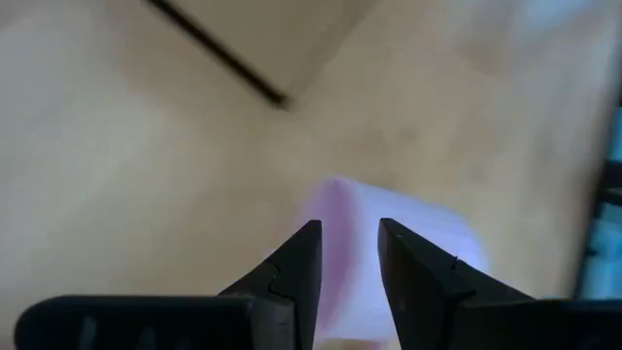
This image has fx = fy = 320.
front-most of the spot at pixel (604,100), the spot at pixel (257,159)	the spot at pixel (257,159)
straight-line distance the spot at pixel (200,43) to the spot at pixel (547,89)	43.1 cm
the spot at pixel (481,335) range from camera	4.5 cm
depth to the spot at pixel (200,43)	21.6 cm
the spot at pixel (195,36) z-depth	21.5 cm
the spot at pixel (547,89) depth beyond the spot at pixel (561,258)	5.9 cm
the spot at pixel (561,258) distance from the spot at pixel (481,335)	40.2 cm
